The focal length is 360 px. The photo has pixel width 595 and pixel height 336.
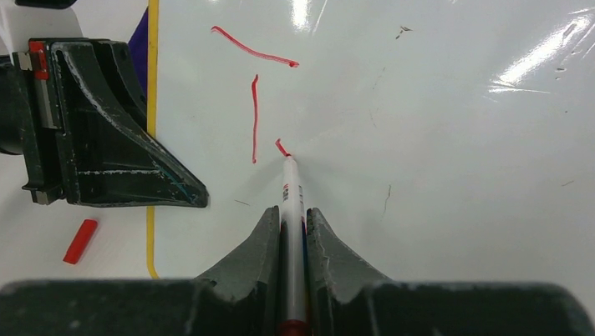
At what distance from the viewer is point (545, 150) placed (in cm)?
17.9

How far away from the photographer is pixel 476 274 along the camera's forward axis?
0.22 metres

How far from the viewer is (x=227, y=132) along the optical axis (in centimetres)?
21.5

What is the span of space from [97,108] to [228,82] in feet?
0.26

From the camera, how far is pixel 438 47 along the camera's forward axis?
0.559 feet

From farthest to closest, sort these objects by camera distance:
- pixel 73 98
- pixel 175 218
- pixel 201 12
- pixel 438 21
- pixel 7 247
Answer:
pixel 7 247 > pixel 175 218 > pixel 73 98 > pixel 201 12 > pixel 438 21

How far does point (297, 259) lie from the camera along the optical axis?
0.11 meters

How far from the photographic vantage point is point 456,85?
0.18m

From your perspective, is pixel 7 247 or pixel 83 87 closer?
pixel 83 87

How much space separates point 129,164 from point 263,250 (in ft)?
0.54

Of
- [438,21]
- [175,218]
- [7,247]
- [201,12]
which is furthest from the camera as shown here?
[7,247]

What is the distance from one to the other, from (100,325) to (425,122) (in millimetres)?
180

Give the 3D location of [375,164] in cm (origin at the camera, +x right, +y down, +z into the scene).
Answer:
(4.4, -0.2, 20.3)

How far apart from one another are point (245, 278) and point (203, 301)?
0.04 meters

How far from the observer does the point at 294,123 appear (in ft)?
0.67

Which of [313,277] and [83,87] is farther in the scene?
[83,87]

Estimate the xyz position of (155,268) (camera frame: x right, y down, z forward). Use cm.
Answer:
(-11.2, 7.9, 28.3)

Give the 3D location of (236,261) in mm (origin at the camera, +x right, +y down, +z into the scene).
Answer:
(-15, 23, 89)

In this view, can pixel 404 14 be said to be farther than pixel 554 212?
No

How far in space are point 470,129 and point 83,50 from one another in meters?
0.22

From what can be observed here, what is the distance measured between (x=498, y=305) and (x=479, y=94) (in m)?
0.17

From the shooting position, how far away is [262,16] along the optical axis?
0.18 metres

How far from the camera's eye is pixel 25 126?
8.09 inches
